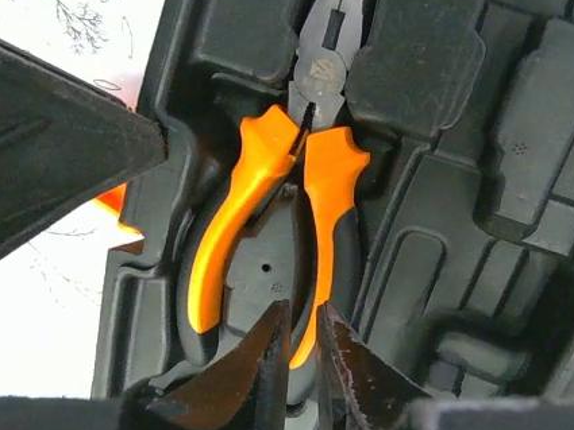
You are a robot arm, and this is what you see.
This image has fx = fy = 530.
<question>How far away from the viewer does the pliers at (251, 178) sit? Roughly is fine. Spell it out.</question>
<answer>sixteen centimetres</answer>
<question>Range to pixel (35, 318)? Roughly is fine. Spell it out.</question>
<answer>twenty-two centimetres</answer>
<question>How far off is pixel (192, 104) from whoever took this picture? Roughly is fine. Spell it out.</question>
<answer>sixteen centimetres</answer>
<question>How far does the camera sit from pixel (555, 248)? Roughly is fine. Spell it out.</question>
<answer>fifteen centimetres</answer>
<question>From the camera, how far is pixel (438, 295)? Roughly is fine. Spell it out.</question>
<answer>seventeen centimetres</answer>
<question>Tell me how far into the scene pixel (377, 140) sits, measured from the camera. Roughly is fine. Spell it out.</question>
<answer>sixteen centimetres</answer>
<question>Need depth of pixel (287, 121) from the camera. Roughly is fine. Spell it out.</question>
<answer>sixteen centimetres</answer>
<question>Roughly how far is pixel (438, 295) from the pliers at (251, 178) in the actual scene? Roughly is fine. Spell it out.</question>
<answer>seven centimetres</answer>
